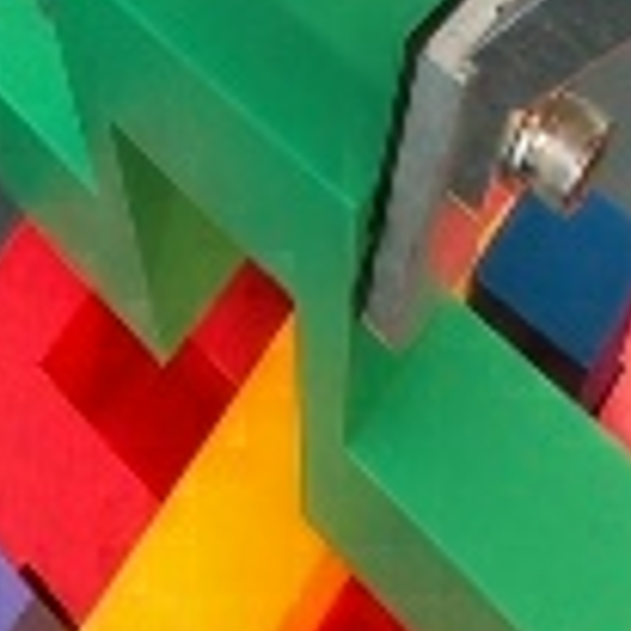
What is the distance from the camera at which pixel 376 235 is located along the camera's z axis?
0.436ft

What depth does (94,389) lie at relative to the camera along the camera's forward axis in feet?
1.04

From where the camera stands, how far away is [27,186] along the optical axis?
0.744 feet

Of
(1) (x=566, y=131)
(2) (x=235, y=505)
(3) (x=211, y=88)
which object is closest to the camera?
(1) (x=566, y=131)

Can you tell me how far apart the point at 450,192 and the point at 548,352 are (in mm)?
108

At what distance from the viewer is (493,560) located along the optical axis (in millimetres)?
167

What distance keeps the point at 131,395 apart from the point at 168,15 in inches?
7.83

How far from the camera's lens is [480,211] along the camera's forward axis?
131 millimetres

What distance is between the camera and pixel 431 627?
194 millimetres

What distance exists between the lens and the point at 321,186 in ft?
0.41

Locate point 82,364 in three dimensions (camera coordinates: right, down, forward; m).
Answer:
(-0.076, 0.012, 0.306)

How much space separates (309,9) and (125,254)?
8.1cm

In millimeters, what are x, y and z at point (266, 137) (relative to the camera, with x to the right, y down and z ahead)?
(-7, -18, 130)

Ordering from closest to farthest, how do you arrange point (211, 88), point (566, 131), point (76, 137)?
point (566, 131) → point (211, 88) → point (76, 137)

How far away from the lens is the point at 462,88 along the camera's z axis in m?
0.11

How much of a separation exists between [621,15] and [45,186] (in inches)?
5.92

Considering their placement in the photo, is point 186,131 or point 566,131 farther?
point 186,131

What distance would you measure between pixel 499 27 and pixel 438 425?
0.259 ft

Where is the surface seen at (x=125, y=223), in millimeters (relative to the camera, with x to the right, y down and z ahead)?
(-39, -14, 193)

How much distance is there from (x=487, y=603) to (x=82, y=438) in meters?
0.15

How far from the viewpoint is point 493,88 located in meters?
0.11

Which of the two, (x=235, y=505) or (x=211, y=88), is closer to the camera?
(x=211, y=88)

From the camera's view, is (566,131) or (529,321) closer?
(566,131)
